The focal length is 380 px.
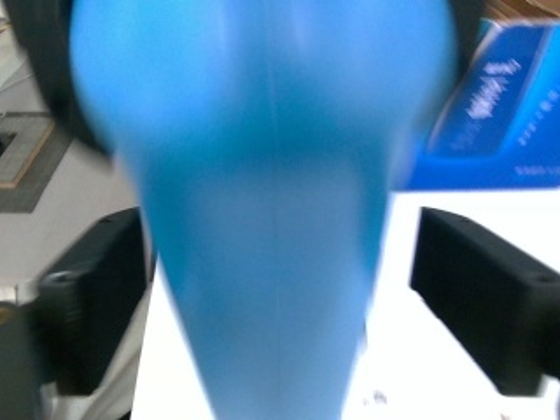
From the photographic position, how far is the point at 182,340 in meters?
0.275

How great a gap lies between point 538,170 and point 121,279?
1.335 ft

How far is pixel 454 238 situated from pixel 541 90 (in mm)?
290

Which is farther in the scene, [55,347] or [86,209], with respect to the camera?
[86,209]

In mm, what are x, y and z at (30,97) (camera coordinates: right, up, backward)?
(-1162, 528, -1663)

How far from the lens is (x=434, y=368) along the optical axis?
272 millimetres

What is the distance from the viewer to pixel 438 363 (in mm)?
275

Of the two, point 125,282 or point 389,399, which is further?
point 389,399

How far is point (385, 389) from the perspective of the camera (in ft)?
0.855

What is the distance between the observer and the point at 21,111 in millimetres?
1586

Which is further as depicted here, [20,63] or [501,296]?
[20,63]

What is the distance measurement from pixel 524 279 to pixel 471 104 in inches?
11.13

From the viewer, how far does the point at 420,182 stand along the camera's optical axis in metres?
0.380

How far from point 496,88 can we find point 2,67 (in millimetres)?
2367

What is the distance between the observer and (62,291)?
0.061 metres

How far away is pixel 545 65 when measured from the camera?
0.964ft

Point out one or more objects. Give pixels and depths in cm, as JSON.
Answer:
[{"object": "blue box", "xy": [520, 112], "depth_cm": 32.4}]

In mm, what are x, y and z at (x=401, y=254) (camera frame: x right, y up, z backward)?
(104, -38, -338)
